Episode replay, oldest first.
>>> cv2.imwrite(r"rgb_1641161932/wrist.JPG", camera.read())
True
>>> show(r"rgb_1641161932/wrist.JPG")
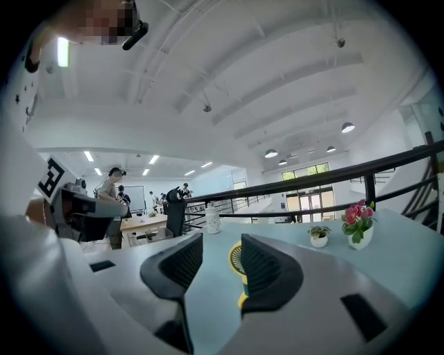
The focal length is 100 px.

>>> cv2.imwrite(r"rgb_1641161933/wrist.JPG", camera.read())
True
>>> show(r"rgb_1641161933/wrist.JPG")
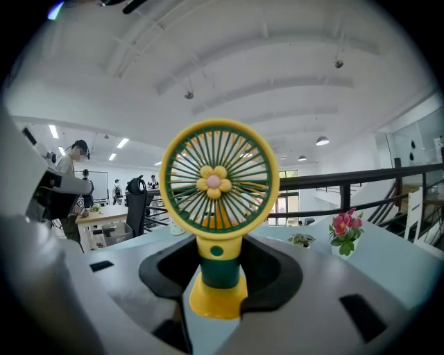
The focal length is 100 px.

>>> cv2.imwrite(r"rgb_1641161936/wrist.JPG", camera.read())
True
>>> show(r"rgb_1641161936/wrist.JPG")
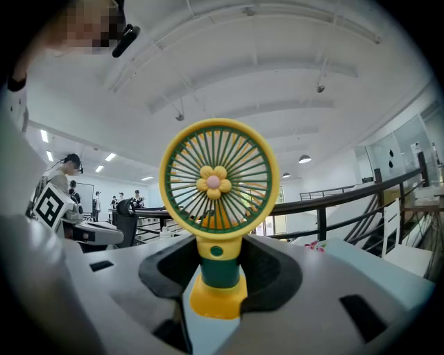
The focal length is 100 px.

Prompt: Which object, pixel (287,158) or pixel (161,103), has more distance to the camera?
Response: Pixel (287,158).

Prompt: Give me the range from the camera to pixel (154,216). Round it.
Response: 1.0 m.

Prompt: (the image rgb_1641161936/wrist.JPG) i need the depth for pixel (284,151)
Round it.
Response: 4.6 m.

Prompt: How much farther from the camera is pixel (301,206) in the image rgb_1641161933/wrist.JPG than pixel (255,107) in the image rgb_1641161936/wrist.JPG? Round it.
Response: 2.6 m.

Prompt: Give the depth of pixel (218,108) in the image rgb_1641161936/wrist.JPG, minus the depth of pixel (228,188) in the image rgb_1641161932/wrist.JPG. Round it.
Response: -2.8 m.

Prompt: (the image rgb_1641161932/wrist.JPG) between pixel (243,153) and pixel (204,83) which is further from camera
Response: Pixel (243,153).

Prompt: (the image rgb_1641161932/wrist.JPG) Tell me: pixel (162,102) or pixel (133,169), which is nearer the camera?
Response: Pixel (162,102).

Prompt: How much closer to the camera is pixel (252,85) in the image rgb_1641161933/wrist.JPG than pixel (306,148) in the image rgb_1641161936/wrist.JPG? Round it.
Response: 2.2 m.

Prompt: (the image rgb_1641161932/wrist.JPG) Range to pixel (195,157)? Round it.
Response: 3.0 m.

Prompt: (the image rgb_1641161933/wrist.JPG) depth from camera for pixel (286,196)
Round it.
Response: 6.2 m.

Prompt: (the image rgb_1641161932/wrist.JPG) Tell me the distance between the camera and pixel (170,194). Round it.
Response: 1.1 m.

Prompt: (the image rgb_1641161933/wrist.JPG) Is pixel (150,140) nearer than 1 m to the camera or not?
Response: No.

